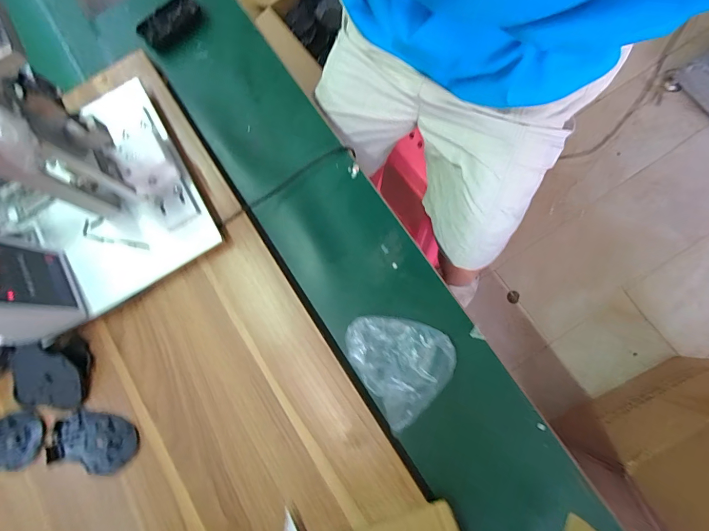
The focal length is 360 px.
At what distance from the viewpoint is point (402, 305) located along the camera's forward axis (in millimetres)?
503

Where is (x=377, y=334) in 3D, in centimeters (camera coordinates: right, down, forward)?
(3.0, 8.9, 45.8)

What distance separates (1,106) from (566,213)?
4.690 ft

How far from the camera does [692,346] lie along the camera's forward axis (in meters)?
1.120

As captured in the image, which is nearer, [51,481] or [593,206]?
[51,481]

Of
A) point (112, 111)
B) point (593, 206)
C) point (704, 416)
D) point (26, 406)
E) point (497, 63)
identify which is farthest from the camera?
point (593, 206)

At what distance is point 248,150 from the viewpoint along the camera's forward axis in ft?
1.834

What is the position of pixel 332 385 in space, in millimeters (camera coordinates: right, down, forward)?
(-28, 155, 460)

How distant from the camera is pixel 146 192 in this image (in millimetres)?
486

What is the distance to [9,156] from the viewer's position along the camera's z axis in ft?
1.052

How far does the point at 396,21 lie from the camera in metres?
0.421

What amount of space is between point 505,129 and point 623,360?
1029mm

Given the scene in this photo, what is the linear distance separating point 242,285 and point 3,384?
34.4 centimetres

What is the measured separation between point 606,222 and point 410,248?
3.588 ft

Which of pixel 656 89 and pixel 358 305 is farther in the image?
pixel 656 89

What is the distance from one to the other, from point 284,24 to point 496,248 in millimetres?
956

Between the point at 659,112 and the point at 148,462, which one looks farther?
the point at 659,112

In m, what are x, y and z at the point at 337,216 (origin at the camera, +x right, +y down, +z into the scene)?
(-0.025, -0.073, 0.529)

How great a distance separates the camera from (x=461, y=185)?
0.612m

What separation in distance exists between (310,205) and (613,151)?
130.4 centimetres

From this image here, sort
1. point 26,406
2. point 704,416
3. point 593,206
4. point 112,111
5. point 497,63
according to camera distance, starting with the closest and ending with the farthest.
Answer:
point 497,63 < point 26,406 < point 112,111 < point 704,416 < point 593,206

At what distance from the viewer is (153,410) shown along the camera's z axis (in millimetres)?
466

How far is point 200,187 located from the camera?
51.5cm
